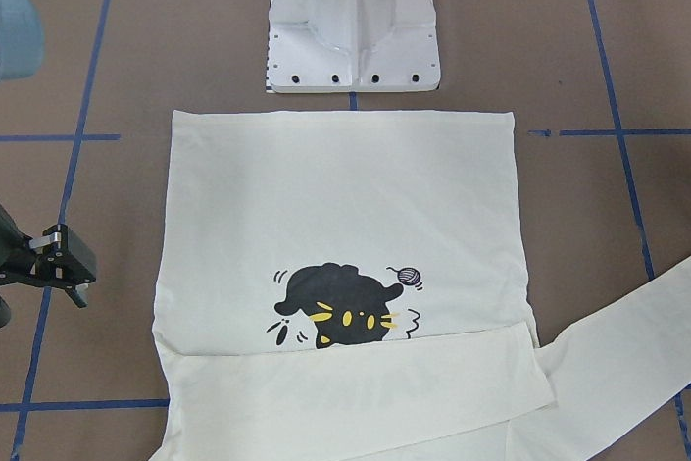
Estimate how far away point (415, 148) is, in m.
0.993
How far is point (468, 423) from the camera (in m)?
0.820
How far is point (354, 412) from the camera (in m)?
0.821
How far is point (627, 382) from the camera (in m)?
0.853
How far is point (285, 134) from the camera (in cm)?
98.7
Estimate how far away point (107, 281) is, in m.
0.881
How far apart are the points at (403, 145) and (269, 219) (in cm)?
22.8
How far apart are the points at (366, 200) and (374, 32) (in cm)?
27.6
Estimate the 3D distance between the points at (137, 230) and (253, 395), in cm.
29.4
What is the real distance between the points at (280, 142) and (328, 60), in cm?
16.3
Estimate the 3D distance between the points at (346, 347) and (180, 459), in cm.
23.3
